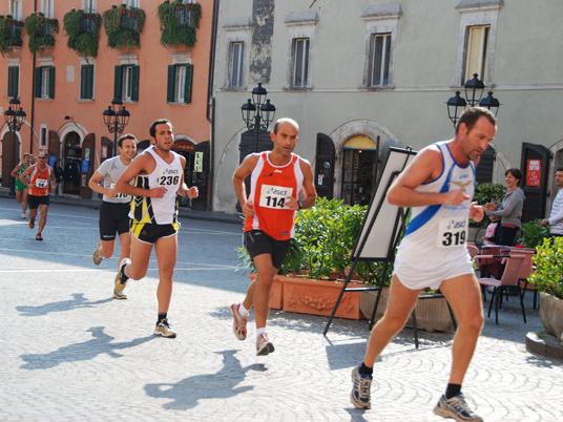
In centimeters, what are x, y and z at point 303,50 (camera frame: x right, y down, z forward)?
(75, -559, 2798)

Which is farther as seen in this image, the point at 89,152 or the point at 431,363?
the point at 89,152

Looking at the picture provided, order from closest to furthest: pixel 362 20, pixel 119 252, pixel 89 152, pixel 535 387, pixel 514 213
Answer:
1. pixel 535 387
2. pixel 514 213
3. pixel 119 252
4. pixel 362 20
5. pixel 89 152

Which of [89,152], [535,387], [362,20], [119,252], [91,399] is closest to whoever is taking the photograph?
[91,399]

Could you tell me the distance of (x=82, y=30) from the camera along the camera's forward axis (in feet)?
119

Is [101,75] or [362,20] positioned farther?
[101,75]

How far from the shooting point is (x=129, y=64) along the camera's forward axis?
34496 mm

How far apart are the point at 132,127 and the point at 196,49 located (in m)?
5.09

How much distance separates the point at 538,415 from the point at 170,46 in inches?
1135

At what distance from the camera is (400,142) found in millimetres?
24962

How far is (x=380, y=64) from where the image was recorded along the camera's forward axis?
25.7 m

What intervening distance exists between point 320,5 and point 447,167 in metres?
23.2

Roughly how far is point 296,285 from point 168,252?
185 centimetres

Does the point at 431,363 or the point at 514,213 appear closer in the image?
the point at 431,363

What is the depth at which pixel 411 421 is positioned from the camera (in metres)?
4.91

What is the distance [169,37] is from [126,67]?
388cm

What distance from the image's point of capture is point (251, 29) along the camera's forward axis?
29474mm

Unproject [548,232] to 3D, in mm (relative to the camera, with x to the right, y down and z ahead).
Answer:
(4118, 332, 12388)

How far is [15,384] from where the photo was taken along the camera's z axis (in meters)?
5.28

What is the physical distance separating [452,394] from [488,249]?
6.11 meters

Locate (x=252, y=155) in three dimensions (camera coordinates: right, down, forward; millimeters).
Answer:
(-243, -464, 6736)

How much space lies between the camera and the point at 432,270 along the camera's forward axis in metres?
4.97

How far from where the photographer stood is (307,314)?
28.7ft
